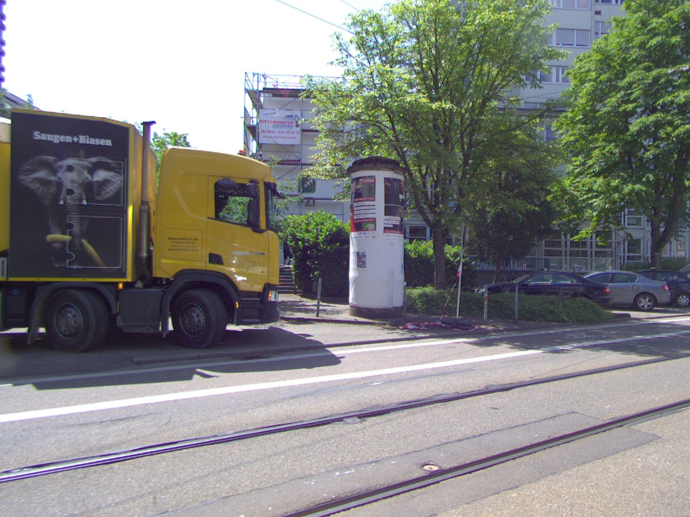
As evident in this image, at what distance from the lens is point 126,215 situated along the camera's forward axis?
7747mm

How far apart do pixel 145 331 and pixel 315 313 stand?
4384mm

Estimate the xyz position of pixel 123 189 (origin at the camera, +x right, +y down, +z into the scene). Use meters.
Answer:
(-3.76, -1.13, 7.72)

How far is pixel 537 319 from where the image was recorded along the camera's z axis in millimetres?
12181

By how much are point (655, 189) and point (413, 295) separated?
14847mm

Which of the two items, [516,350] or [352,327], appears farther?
[352,327]

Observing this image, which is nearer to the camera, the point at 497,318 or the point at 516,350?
the point at 516,350

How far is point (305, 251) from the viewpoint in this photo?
18.4 metres

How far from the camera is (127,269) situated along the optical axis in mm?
7787

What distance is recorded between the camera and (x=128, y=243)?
774 centimetres

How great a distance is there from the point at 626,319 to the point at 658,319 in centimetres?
97

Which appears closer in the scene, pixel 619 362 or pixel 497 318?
pixel 619 362

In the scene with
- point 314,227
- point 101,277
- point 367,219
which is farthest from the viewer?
point 314,227

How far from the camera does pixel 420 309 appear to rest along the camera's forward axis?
13410mm

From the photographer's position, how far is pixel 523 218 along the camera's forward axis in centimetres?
2008

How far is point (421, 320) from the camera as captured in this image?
11.1m

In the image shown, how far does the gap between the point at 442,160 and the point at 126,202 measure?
8.09 metres

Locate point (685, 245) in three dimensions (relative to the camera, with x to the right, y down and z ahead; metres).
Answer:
(30.91, -1.13, 39.27)

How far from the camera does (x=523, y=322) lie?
11.6 m

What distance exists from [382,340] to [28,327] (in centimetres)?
716

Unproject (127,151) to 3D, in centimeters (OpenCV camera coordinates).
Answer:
(-372, -176, 778)

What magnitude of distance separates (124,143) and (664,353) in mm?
9985

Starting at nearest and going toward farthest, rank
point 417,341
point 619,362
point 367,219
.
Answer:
point 619,362
point 417,341
point 367,219
